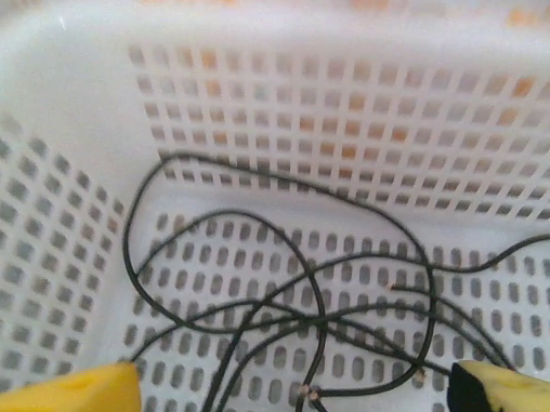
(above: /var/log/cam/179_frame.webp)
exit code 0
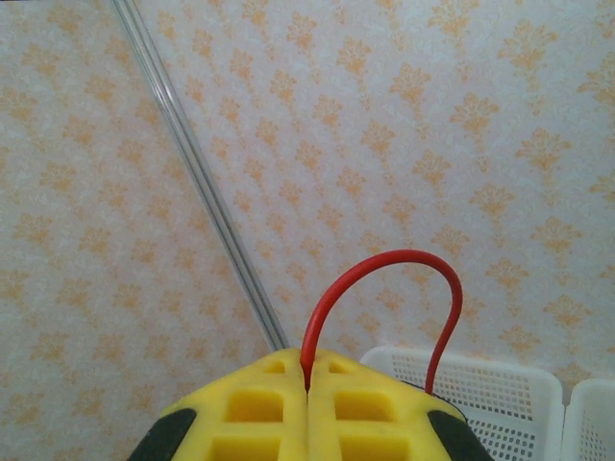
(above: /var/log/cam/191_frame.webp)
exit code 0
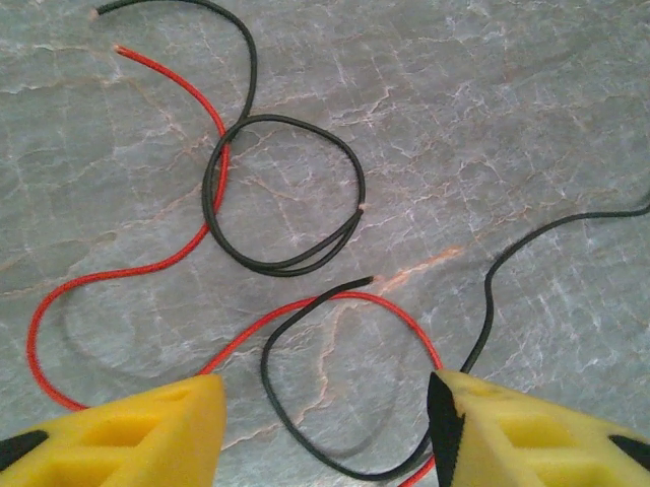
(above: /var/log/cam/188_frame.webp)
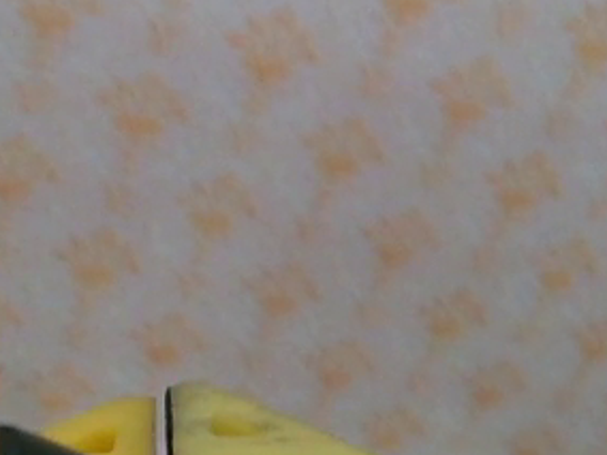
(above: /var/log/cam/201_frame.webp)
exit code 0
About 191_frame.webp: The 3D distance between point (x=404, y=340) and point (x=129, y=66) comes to 77.5cm.
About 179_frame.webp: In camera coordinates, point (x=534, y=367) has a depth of 19.4cm.
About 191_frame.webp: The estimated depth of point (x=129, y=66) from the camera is 74.3cm.
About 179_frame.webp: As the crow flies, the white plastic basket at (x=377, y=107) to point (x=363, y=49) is 2.9cm.
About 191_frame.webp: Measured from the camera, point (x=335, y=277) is 77.6cm away.
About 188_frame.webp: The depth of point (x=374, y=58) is 22.3cm.
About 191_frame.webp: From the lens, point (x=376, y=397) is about 7.0cm away.
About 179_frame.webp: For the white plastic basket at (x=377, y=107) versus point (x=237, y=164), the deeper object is point (x=237, y=164).
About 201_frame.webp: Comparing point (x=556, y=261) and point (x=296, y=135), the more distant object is point (x=556, y=261).
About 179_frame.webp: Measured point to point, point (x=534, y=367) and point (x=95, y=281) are 21.6cm apart.
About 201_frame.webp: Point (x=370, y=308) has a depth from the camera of 67.3cm.
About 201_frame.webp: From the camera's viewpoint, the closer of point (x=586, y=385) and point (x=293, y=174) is point (x=293, y=174).
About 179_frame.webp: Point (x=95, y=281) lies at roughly 21.0cm from the camera.
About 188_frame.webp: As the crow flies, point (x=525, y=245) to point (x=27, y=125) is 26.0cm.
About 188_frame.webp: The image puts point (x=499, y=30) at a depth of 24.2cm.
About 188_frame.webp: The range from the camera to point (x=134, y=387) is 17.6cm.
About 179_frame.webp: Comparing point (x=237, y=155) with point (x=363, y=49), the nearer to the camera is point (x=363, y=49).
